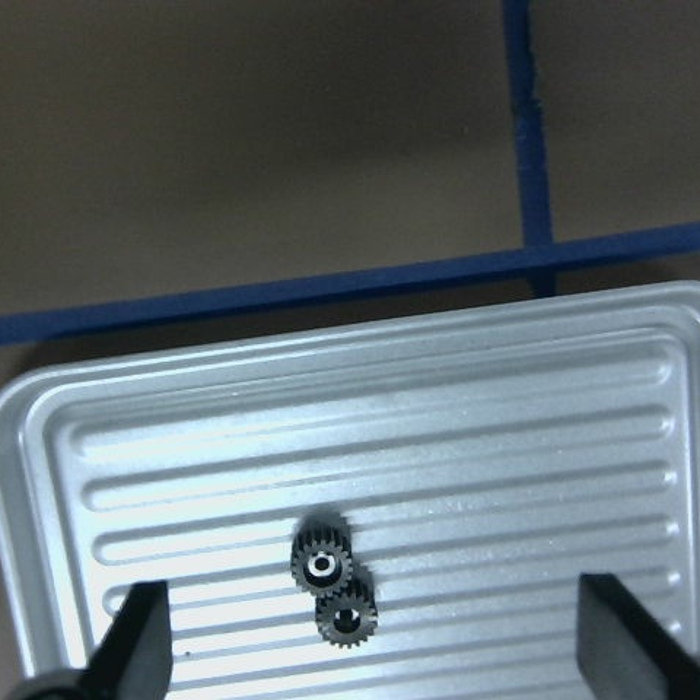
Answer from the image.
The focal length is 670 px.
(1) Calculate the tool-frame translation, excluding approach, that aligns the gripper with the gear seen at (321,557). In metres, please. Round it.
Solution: left 0.01 metres, down 0.02 metres
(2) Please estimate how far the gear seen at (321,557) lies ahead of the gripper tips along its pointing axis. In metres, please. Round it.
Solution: 0.07 metres
